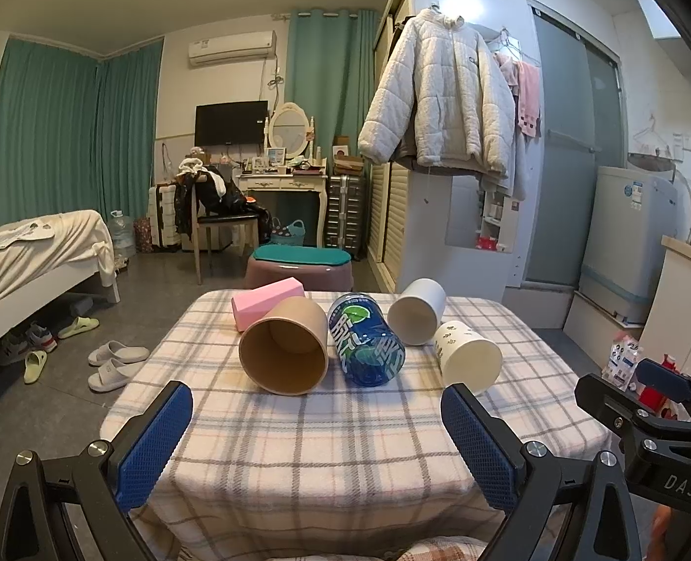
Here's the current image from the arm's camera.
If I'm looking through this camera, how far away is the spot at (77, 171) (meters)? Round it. The camera depth at the spot at (77, 171) is 2.2 meters.
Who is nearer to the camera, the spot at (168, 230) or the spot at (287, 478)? Looking at the spot at (168, 230) and the spot at (287, 478), the camera sits closer to the spot at (287, 478).
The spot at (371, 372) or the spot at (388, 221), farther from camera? Of the pair the spot at (371, 372) and the spot at (388, 221), the one farther out is the spot at (388, 221).
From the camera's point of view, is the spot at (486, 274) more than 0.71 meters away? yes
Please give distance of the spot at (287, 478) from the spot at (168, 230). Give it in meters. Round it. The estimated distance from the spot at (168, 230) to the spot at (287, 478) is 2.8 meters.
